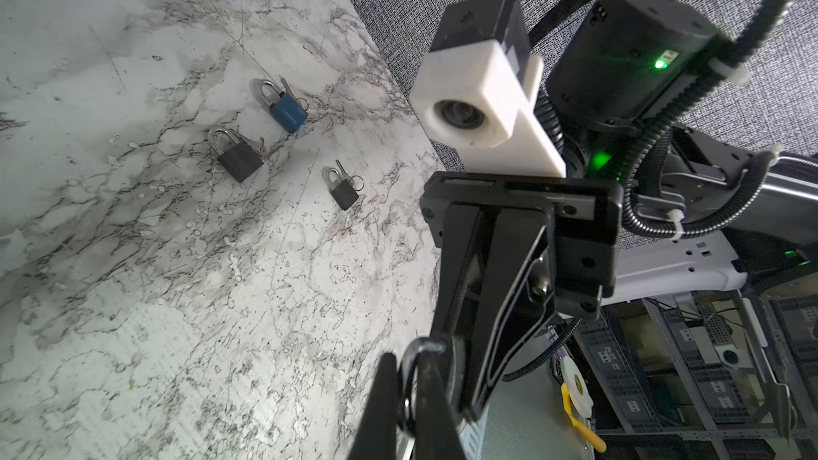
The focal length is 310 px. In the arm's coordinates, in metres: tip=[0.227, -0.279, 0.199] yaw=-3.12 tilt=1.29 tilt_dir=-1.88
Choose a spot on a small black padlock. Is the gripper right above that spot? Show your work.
Small black padlock: pixel (345, 192)
Going straight down, the gripper lands at: (400, 373)
Offset right in the picture ~ 0.106 m (measured parallel to the ground, though from here the point appears left of the landing spot)
Offset up in the picture ~ 0.228 m
Picture right, in the arm's axes = (cos(yaw), sin(yaw)) = (cos(-3.12), sin(-3.12)) = (-1.000, -0.022)
Picture up, in the arm's axes = (-sin(yaw), cos(yaw)) = (0.022, -1.000)
Move = offset right * picture right + offset up * picture up = 0.106 * (-1.000, -0.022) + 0.228 * (0.022, -1.000) = (-0.101, -0.230) m
Goal = tip + move = (0.227, -0.279) + (-0.101, -0.230) = (0.126, -0.509) m
Distance to move = sqrt((-0.101)**2 + (-0.230)**2) = 0.251 m
Lined up (within 0.02 m)? 0.251 >= 0.02, so no
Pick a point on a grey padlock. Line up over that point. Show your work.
Grey padlock: pixel (239, 159)
Going straight down, the gripper lands at: (400, 373)
Offset right in the picture ~ -0.022 m
Offset up in the picture ~ 0.187 m
Picture right, in the arm's axes = (cos(yaw), sin(yaw)) = (cos(-3.12), sin(-3.12)) = (-1.000, -0.022)
Picture up, in the arm's axes = (-sin(yaw), cos(yaw)) = (0.022, -1.000)
Move = offset right * picture right + offset up * picture up = -0.022 * (-1.000, -0.022) + 0.187 * (0.022, -1.000) = (0.026, -0.187) m
Goal = tip + move = (0.227, -0.279) + (0.026, -0.187) = (0.253, -0.466) m
Distance to move = sqrt(0.026**2 + (-0.187)**2) = 0.189 m
Lined up already (within 0.02 m)? 0.189 >= 0.02, so no
